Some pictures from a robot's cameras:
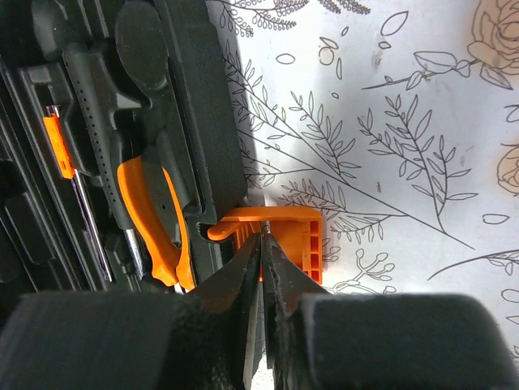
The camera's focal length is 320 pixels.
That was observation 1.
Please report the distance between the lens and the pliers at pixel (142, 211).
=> 13.7cm.
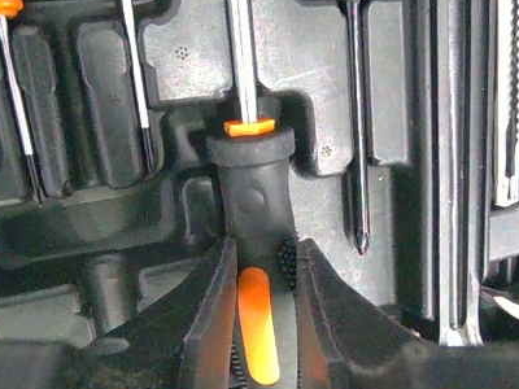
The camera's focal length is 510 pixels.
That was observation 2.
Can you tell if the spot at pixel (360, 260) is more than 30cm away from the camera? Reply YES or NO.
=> NO.
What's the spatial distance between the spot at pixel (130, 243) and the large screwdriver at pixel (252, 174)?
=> 4.0cm.
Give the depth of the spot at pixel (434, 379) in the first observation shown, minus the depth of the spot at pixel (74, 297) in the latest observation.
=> -10.5cm.
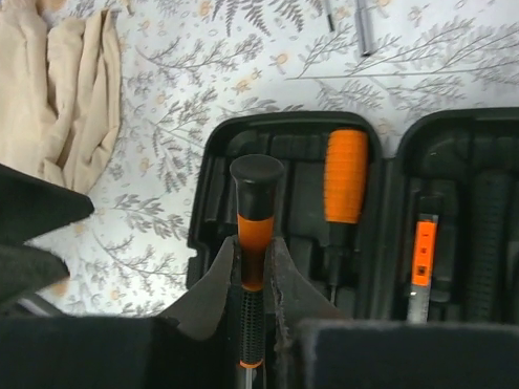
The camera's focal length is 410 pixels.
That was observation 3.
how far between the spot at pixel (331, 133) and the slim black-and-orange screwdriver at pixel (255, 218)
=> 17.0cm.
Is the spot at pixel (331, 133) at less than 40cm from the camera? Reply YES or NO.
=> YES.
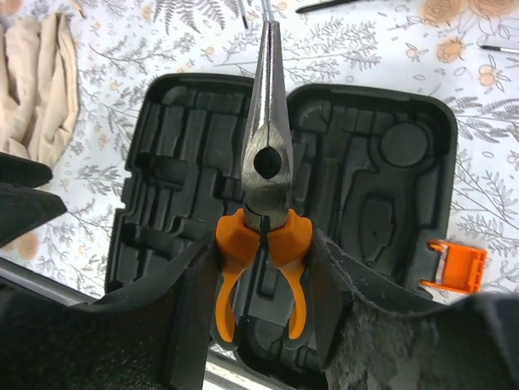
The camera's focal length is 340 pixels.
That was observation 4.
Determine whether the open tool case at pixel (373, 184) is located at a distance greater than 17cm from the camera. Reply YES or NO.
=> YES.
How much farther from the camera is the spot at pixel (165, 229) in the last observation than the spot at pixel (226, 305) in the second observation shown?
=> 24.4cm.
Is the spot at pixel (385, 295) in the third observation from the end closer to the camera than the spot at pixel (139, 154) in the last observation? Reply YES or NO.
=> YES.
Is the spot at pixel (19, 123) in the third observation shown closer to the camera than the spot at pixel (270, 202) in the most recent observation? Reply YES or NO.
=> NO.
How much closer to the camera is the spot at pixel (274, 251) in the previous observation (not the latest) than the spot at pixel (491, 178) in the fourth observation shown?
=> 13.4cm.
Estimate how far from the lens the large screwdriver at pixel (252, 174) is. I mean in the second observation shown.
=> 13.0cm.
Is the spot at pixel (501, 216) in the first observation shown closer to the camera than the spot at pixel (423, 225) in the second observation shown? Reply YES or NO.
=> YES.
